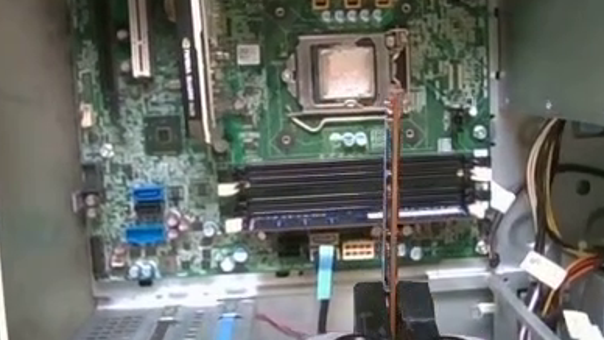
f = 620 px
Which direction must the white sticker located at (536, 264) be moved, horizontally, to be centred in the photograph?
Options: left | right
Answer: left
Moving the motherboard located at (252, 17) horizontally to reach the white sticker: right or left?
Options: left | right
Answer: right
Suppose the fingers open to 0.018 m. Is the square silver processor chip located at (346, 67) too wide to slip between them?
Options: Yes | No
Answer: Yes
Left or right: which way does the square silver processor chip travel to reach the motherboard located at (252, 17) in this shot?
Options: left | right
Answer: left
Relative to the white sticker, is the motherboard located at (252, 17) up or down in the image?
Options: down | up
Answer: up
If the robot picked up the white sticker, which way would it have to carry it in the image to reach the square silver processor chip, down or up?
Options: down | up
Answer: up
